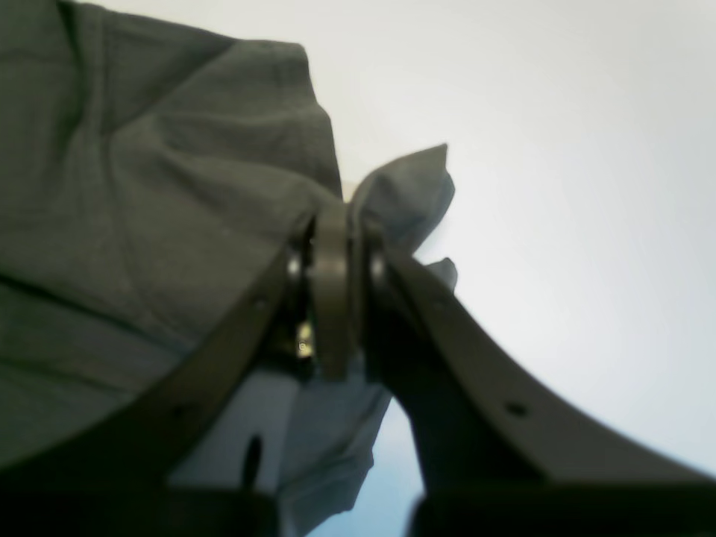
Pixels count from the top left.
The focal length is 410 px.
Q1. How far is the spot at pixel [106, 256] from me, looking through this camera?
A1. 0.15 meters

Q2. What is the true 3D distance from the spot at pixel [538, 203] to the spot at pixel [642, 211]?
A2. 0.09 meters

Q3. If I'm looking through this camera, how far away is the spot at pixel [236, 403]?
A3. 0.06 meters

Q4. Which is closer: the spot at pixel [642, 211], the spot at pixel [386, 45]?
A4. the spot at pixel [386, 45]

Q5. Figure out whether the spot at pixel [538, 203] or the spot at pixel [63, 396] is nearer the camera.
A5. the spot at pixel [63, 396]

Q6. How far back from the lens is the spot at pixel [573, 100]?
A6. 0.24 meters

